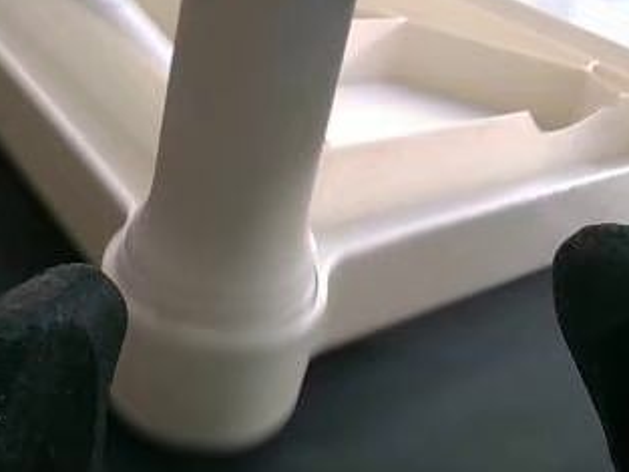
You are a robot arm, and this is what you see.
the socket at (220, 328) distance to camera (cm) = 19
spatial distance the socket at (220, 328) to the surface at (535, 73) (cm) = 31
the surface at (57, 326) distance to camera (cm) = 8
